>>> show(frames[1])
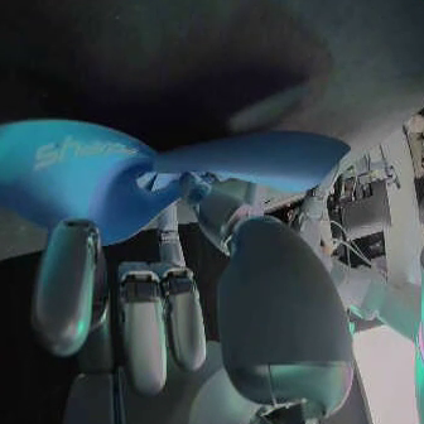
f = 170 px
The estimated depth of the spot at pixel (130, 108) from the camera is 8.2 cm.
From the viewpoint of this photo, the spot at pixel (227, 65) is 8.1 cm away.
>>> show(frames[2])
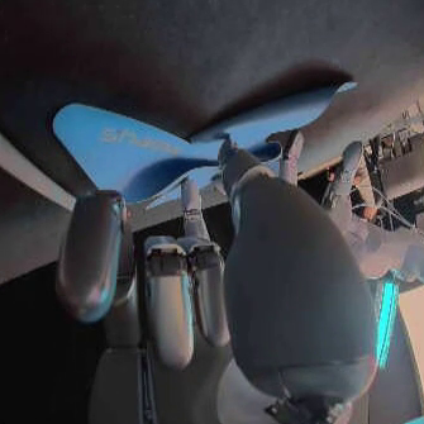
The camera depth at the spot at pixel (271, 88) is 9.2 cm.
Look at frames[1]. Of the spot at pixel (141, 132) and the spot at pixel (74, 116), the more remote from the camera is the spot at pixel (141, 132).
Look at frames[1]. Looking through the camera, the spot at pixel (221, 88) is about 9.5 cm away.
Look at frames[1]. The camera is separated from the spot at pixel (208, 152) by 9.4 cm.
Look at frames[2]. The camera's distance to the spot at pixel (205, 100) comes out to 8.8 cm.
